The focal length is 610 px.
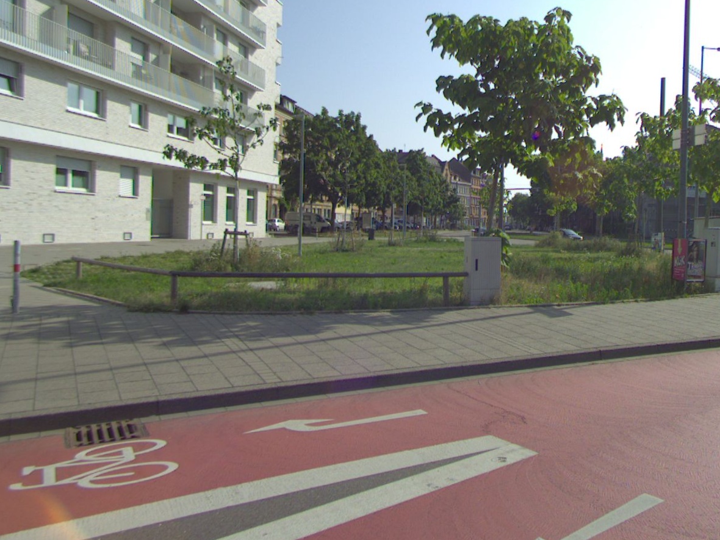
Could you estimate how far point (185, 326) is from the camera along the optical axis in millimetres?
7949

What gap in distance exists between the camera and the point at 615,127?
11465 millimetres

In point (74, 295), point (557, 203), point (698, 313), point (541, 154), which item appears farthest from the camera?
point (557, 203)

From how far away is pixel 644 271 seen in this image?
50.1ft

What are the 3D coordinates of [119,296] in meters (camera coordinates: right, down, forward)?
(-3.78, 0.38, 10.12)

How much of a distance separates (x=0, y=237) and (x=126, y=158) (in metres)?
7.46

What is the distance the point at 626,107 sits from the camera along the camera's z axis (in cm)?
1144

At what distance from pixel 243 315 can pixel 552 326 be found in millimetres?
4337

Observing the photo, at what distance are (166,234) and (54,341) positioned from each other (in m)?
29.1

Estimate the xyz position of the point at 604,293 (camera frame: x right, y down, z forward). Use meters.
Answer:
(4.62, 0.44, 11.10)

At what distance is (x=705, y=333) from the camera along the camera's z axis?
8.13m

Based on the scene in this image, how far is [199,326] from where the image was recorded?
25.9ft

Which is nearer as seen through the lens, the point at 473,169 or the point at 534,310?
the point at 534,310

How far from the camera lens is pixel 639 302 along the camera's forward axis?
35.2 ft

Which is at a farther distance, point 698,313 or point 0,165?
point 0,165

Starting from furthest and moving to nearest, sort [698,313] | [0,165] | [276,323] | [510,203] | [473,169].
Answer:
1. [510,203]
2. [0,165]
3. [473,169]
4. [698,313]
5. [276,323]

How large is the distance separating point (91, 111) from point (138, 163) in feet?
13.1

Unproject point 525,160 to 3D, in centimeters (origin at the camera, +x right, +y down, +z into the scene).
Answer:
(347, -219, 1228)

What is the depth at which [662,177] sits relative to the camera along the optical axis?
26.9 m

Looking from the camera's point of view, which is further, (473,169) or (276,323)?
(473,169)

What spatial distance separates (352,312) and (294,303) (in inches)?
41.6

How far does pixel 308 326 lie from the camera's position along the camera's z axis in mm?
8020

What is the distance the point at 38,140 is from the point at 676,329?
23.2m
